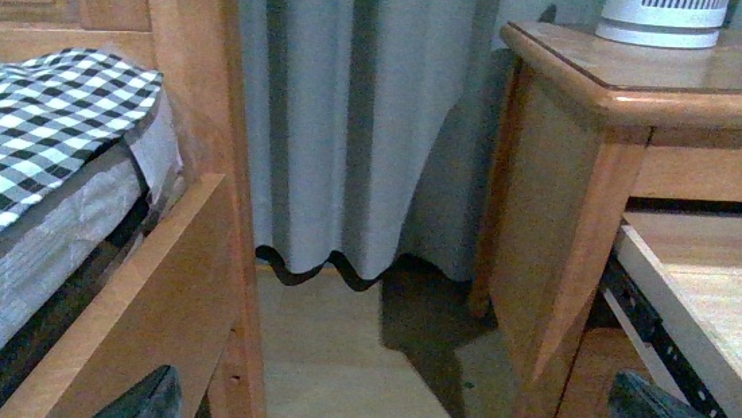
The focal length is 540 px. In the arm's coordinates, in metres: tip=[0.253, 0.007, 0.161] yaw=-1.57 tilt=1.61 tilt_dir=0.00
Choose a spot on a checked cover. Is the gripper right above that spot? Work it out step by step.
Checked cover: pixel (4, 132)
Spot straight below the gripper: below the image
Gap right in the image ≈ -0.198 m
Gap up in the image ≈ 0.223 m
Image right, in the arm's axes = (cos(yaw), sin(yaw)) = (cos(-1.57), sin(-1.57)) = (0.001, -1.000)
Image up, in the arm's axes = (-sin(yaw), cos(yaw)) = (1.000, 0.001)
Move = gap right · image right + gap up · image up = -0.198 · (0.001, -1.000) + 0.223 · (1.000, 0.001) = (0.223, 0.198) m
New position = tip + move = (0.253, 0.007) + (0.223, 0.198) = (0.476, 0.205) m
Distance to move = √(0.223² + 0.198²) = 0.298 m
Lined up (within 0.02 m)? 0.298 ≥ 0.02, so no
